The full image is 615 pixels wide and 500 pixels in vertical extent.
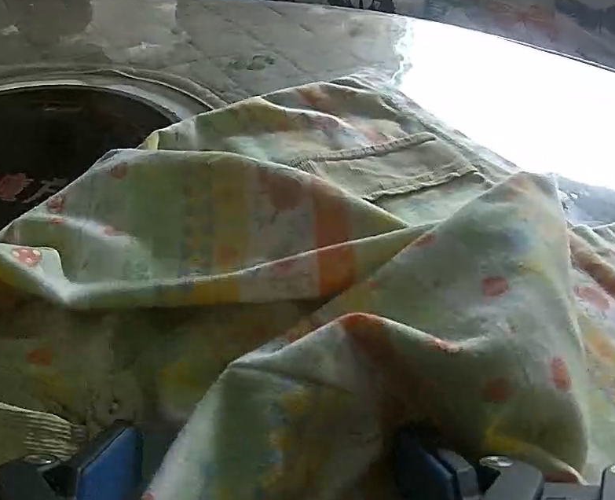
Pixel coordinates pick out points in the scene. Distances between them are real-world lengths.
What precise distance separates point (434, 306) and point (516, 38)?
5.403 feet

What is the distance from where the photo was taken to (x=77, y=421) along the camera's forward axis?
132 mm

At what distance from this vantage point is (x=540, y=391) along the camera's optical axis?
4.12 inches

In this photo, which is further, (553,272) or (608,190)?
(608,190)

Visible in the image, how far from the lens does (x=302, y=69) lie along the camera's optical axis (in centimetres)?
39.5

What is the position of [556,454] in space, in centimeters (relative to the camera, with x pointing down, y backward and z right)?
(4.0, -10.4, 5.1)

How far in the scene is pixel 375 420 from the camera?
0.11m

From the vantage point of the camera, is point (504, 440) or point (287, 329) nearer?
point (504, 440)

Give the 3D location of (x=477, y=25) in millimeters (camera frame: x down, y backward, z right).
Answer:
(-633, -1512, 482)

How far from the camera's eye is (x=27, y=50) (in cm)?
41.3

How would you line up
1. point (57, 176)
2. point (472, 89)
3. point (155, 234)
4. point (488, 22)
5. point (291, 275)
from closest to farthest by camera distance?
point (291, 275) < point (155, 234) < point (57, 176) < point (472, 89) < point (488, 22)

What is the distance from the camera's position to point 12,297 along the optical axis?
5.47 inches

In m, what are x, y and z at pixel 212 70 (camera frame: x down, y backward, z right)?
(-0.123, -0.381, -0.063)

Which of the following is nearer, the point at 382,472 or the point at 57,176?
the point at 382,472

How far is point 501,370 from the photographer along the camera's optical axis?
0.11 m

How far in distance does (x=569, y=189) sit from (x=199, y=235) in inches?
9.27

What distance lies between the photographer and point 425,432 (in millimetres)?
111

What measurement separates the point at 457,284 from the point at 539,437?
40 millimetres

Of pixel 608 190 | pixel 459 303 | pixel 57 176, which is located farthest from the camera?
pixel 608 190

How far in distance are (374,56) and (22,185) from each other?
0.28m

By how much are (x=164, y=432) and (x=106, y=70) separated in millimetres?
315

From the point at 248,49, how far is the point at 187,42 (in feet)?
0.16

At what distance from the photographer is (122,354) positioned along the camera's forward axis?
0.14 m
